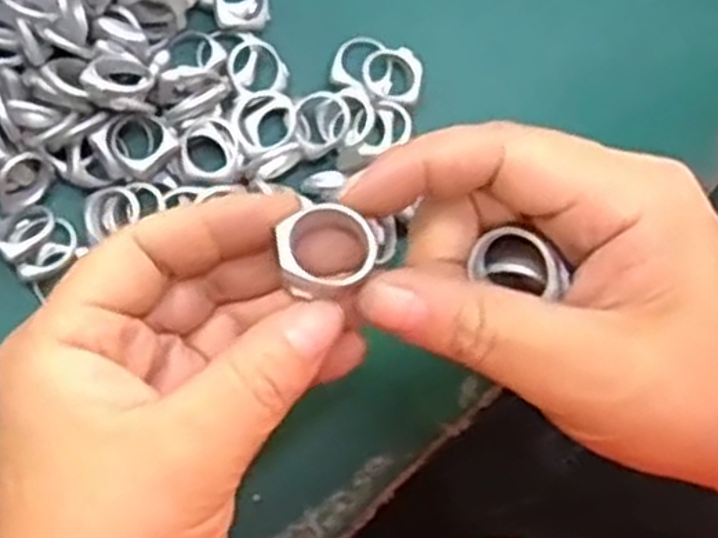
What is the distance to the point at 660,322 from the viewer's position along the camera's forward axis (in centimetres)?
24.0

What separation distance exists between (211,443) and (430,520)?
21.3 centimetres

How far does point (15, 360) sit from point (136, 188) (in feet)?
0.344

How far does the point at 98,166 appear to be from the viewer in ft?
1.060

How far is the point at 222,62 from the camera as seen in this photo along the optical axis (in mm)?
335

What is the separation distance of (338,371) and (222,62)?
129 millimetres

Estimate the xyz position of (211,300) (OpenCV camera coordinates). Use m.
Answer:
(-0.039, 0.008, 0.261)

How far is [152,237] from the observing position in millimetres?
241

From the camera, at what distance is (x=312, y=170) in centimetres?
34.2

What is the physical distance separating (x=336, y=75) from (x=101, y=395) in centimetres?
16.4

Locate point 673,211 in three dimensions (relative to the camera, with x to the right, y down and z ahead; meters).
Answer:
(0.071, -0.014, 0.244)

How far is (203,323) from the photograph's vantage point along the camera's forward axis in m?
0.262

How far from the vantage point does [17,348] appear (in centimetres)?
22.9

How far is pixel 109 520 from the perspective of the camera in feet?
0.699

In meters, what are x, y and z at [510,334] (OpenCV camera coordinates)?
(0.034, 0.015, 0.243)

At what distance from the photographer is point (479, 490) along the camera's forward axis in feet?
1.336
